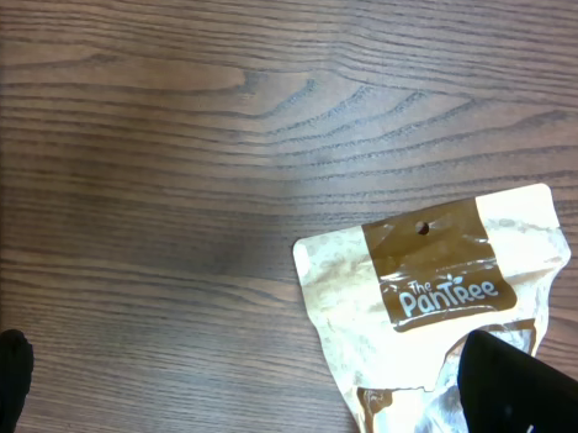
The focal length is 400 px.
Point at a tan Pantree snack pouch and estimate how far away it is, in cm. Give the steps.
Location: (441, 272)
Opposite edges: (323, 350), (548, 294)
Size in the image = √((548 − 323)² + (350 − 294)²) = 232 px
Real size ≈ 14.7 cm
Distance from the camera = focal length × real size / size in the image = 400 × 14.7 / 232 = 25.3 cm
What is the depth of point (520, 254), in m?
0.247
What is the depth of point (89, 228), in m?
0.246
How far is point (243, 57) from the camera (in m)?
0.229
